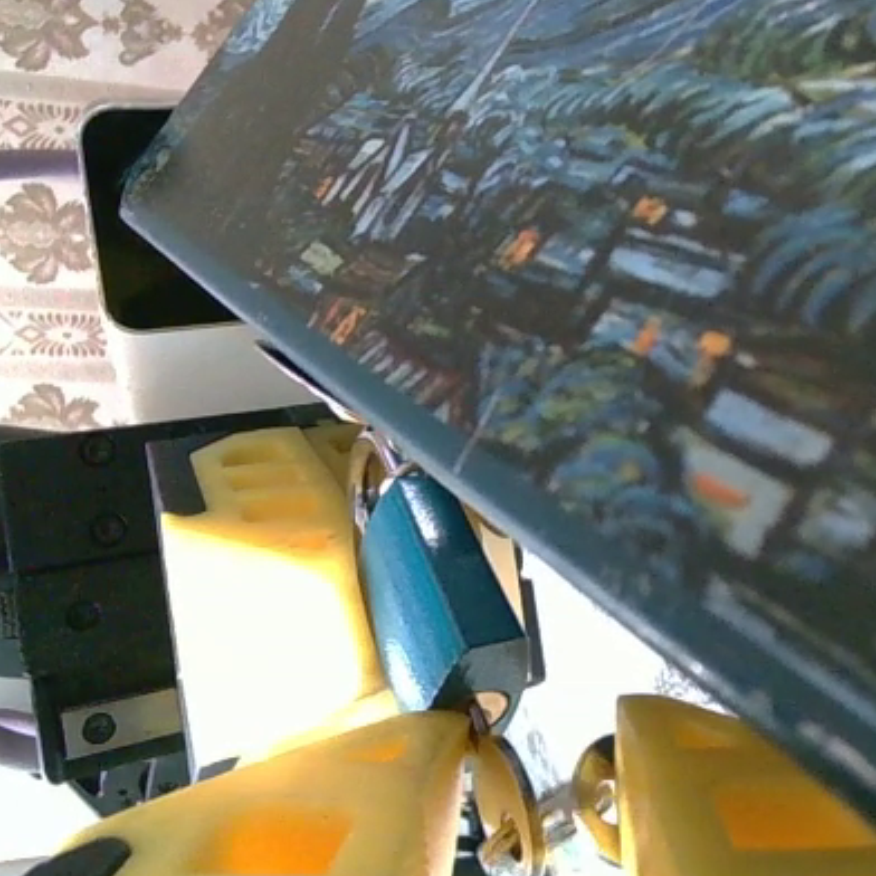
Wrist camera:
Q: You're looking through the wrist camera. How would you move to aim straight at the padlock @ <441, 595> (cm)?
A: left: 1.0 cm, up: 1.5 cm
